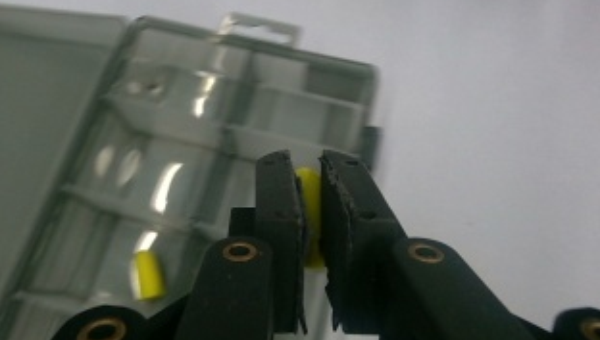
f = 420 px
So how far away from us is pixel (x=535, y=241) in this picture? Roughly is fine. Tell me briefly.
It's about 23 centimeters away.
How far does the camera sit from pixel (x=387, y=335)? Roughly is fine. Tell me briefly.
Approximately 7 centimeters.
pixel (x=10, y=170) further than 13 centimeters from cam
Yep.
What's the camera depth reading for pixel (x=516, y=35)? Roughly is fine. Tell me briefly.
Around 27 centimeters.
Depth to pixel (x=218, y=116), please. Roughly is fine. Tell me briefly.
It's about 24 centimeters away.
Would you say pixel (x=474, y=158) sits under 20 centimeters away from the camera?
Nope.
Quick one: depth of pixel (x=250, y=154)? Roughly is fine. Tell me briefly.
Around 23 centimeters.
